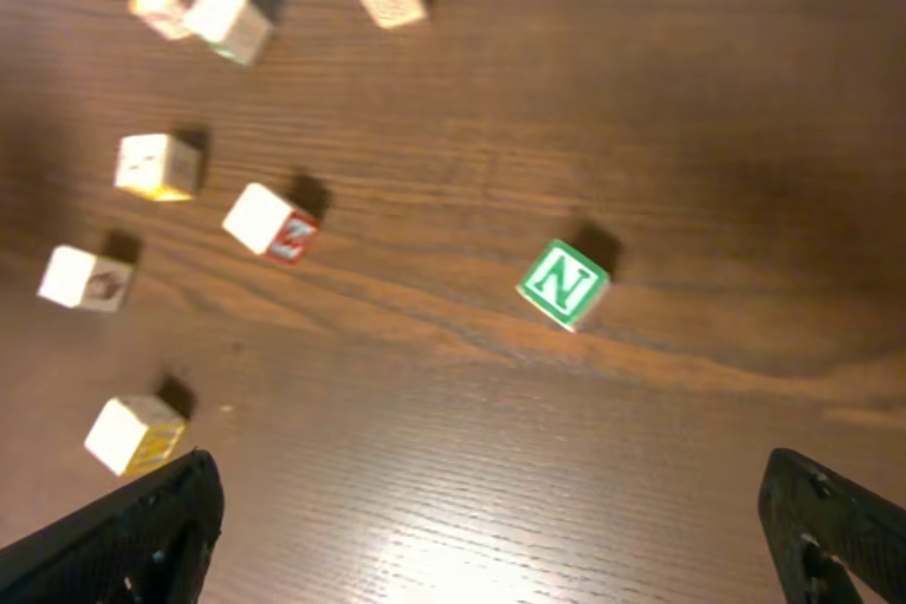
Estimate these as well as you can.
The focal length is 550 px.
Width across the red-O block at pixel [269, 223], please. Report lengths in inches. 1.7 inches
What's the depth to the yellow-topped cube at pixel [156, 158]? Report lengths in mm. 309 millimetres
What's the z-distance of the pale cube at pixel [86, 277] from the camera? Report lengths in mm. 310 millimetres
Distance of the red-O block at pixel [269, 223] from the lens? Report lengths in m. 0.283 metres
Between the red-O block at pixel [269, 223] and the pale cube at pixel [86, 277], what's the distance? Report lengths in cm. 12.2 centimetres
